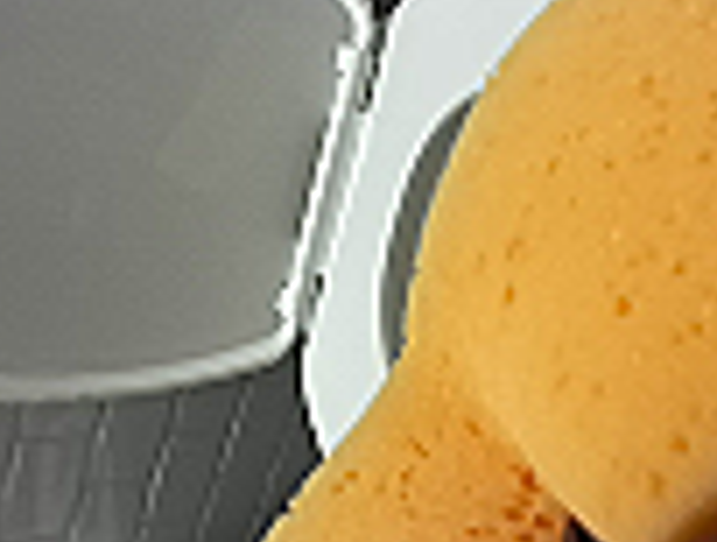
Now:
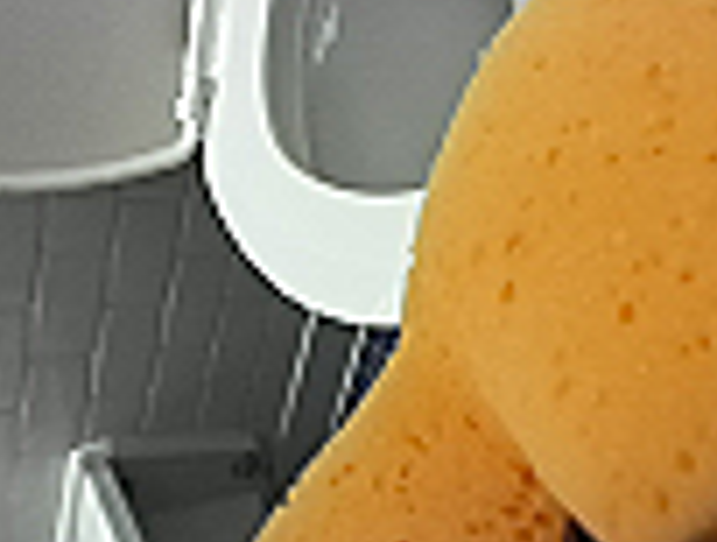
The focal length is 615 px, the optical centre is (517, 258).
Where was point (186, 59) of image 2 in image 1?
[298, 251]
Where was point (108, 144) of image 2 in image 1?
[203, 339]
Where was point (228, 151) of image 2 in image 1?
[330, 364]
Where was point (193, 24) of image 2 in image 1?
[309, 218]
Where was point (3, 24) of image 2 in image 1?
[114, 220]
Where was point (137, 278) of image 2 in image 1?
[206, 405]
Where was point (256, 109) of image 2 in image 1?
[368, 327]
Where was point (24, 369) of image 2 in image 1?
[80, 496]
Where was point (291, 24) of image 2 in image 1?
[417, 234]
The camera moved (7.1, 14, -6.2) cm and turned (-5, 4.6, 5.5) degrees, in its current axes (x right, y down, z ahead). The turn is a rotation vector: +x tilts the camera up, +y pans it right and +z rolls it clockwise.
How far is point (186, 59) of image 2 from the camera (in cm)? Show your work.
Match in image 1: (298, 251)
Lens distortion: small
With the camera's turn undone = (298, 251) rotated by (5, -4.6, -5.5) degrees = (238, 220)
Disparity in y = 220 - 59 = 161 px
Pixels from centre = 220 - 258 = -38 px
Depth = (focal length * move down - pixels from centre * move ahead) / disparity = (615 * 14 - (-38) * (-6.2)) / 161 = (8610 - 235.6) / 161 = 8374.4 / 161 = 52.0 cm
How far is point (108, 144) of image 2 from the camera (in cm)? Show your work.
Match in image 1: (203, 339)
Lens distortion: small
With the camera's turn undone = (203, 339) rotated by (5, -4.6, -5.5) degrees = (149, 320)
Disparity in y = 320 - 144 = 176 px
Pixels from centre = 320 - 258 = 62 px
Depth = (focal length * move down - pixels from centre * move ahead) / disparity = (615 * 14 - 62 * (-6.2)) / 176 = (8610 - (-384.4)) / 176 = 8994.4 / 176 = 51.1 cm
